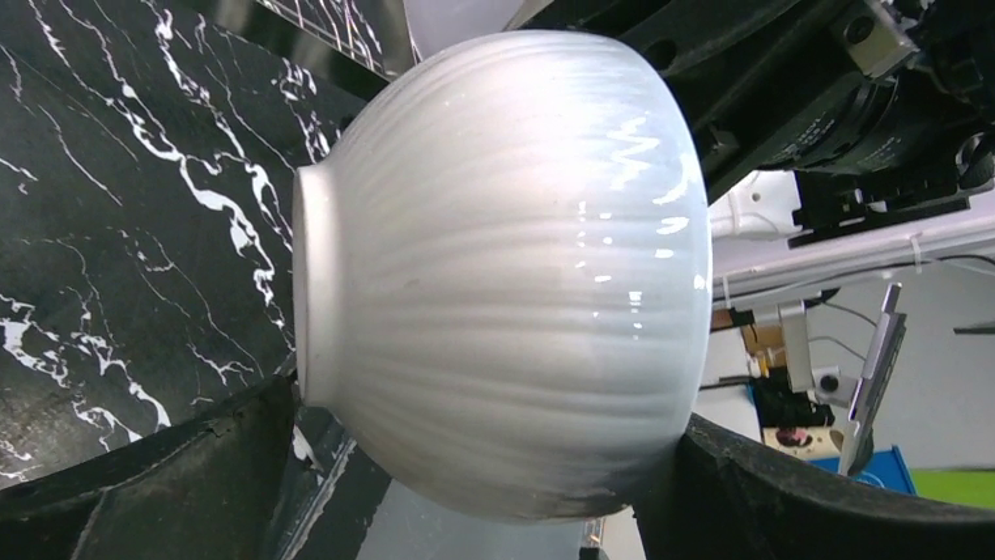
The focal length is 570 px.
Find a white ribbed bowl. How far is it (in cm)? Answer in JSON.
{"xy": [504, 223], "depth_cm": 9.2}
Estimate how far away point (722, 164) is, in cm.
17.2
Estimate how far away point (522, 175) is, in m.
0.092
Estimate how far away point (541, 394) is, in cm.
9.4
